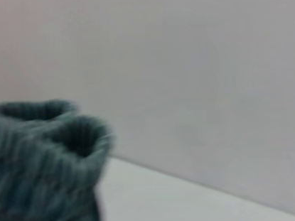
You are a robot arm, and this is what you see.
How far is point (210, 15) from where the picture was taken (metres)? ~0.427 metres
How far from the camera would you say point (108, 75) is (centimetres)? ~60.5 centimetres
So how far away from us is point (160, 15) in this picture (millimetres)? ~481 millimetres
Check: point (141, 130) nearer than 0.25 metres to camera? no
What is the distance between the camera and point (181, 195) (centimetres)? ~53.2 centimetres
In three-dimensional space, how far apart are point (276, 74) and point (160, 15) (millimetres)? ~155 millimetres
